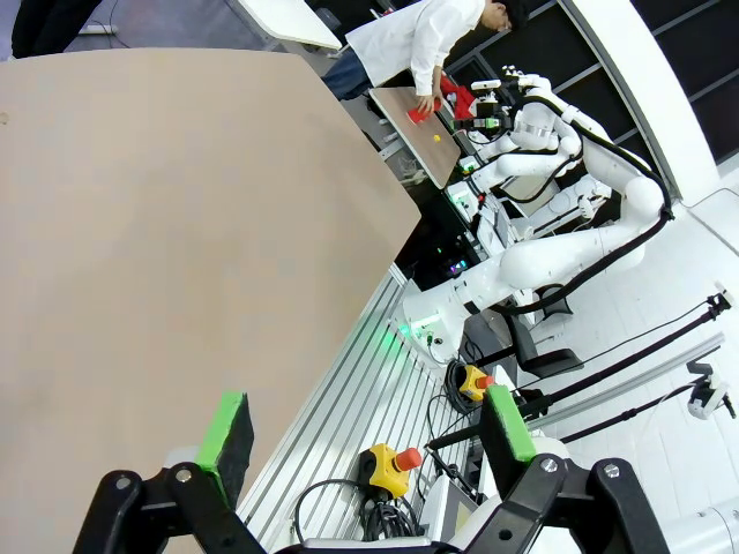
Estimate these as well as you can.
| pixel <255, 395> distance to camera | 0.446 metres. |
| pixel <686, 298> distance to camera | 2.892 metres. |
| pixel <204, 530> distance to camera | 0.076 metres. |
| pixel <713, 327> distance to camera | 2.363 metres. |
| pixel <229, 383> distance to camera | 0.426 metres. |
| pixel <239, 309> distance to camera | 0.488 metres. |
